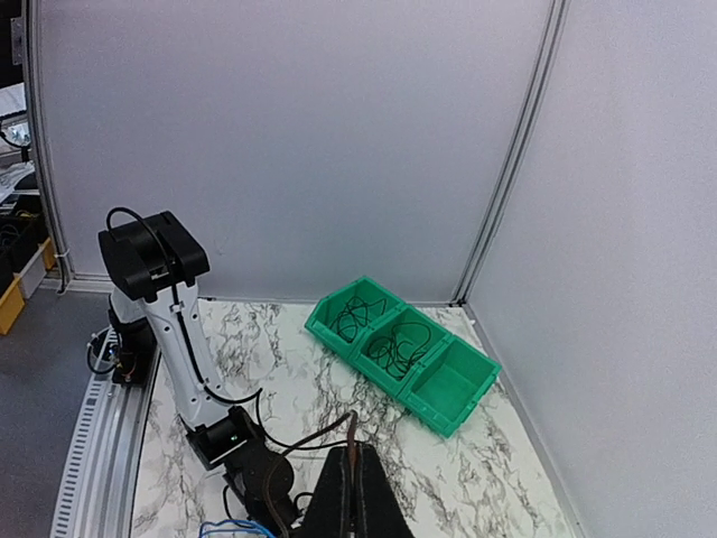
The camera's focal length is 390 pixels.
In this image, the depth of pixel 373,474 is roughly 7.7 cm.
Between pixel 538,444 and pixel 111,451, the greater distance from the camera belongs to pixel 538,444.
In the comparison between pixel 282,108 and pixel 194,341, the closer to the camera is pixel 194,341.
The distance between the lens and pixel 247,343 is 75.0 cm.
